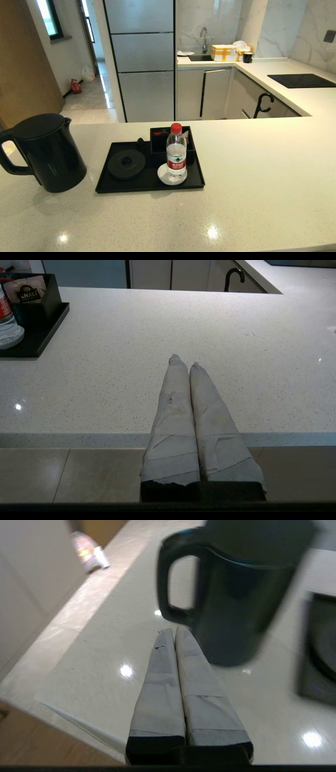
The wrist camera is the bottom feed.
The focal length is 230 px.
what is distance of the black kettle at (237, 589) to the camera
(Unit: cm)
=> Around 26.6cm.
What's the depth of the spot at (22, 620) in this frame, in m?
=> Approximately 1.459m.
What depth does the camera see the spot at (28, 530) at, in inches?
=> Roughly 52.5in from the viewpoint.
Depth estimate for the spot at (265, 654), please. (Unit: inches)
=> Roughly 17.1in.
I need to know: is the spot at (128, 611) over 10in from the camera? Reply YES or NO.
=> YES.
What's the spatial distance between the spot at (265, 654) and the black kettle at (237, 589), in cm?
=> Roughly 21.2cm in a straight line.
